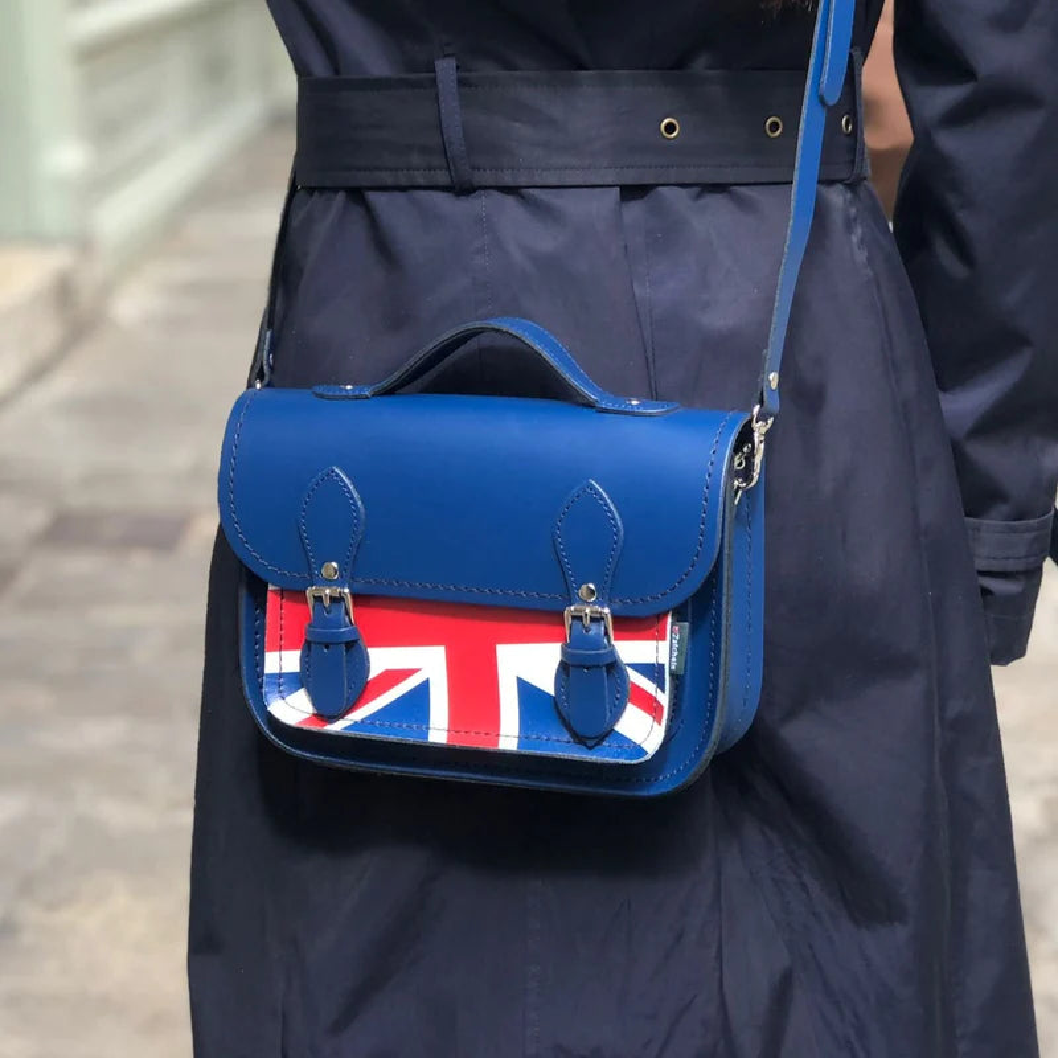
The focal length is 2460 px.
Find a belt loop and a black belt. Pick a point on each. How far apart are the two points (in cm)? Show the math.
Belt loop: at (452, 124), depth ≈ 113.8 cm
Black belt: at (566, 131), depth ≈ 113.6 cm
Difference in the image plane ≈ 5.3 cm
Depth difference = 113.8 - 113.6 = 0.2 cm
Straight-line distance = √(difference in the image plane² + depth difference²) = √(5.3² + 0.2²) = 5.3 cm
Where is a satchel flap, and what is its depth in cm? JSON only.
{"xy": [474, 496], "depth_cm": 112.3}
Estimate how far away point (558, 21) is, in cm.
111.5
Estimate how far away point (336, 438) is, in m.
1.140
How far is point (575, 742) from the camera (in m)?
1.125
